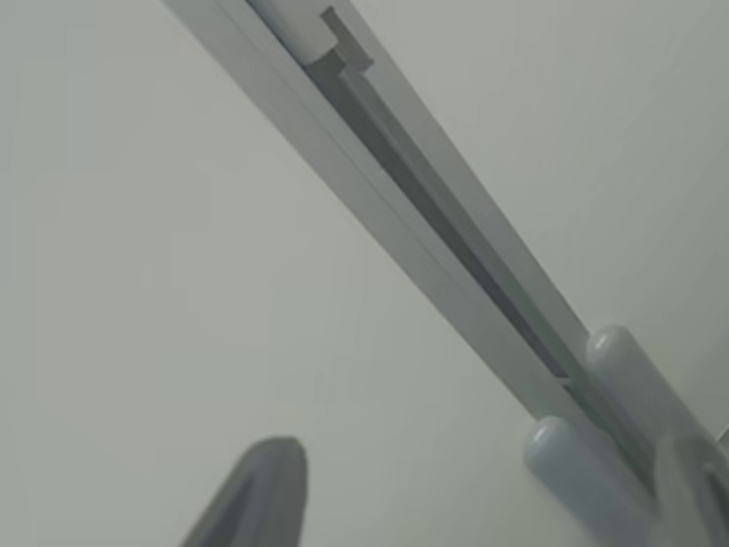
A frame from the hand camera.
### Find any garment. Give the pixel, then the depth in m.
Garment not visible

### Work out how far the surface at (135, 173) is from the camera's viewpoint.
0.408 metres

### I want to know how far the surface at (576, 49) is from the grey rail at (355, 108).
0.146 metres

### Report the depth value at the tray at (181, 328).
Not in this picture

